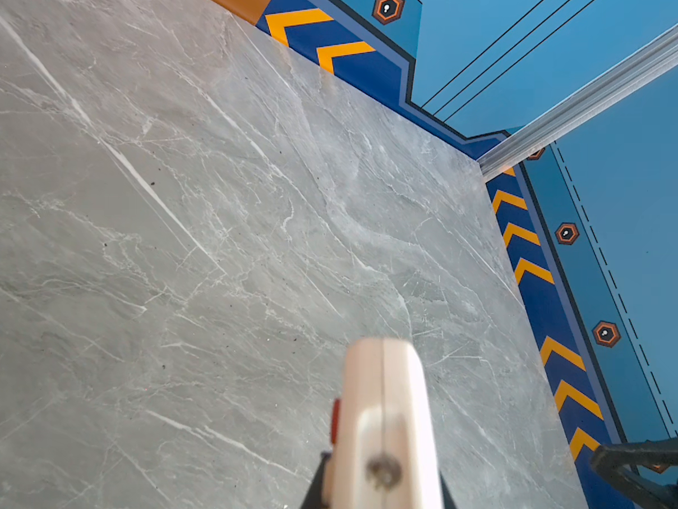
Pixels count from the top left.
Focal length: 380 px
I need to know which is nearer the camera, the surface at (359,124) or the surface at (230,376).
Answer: The surface at (230,376)
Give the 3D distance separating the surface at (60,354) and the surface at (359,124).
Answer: 45.0 cm
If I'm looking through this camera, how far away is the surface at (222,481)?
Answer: 27.9 cm
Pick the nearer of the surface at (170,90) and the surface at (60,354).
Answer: The surface at (60,354)
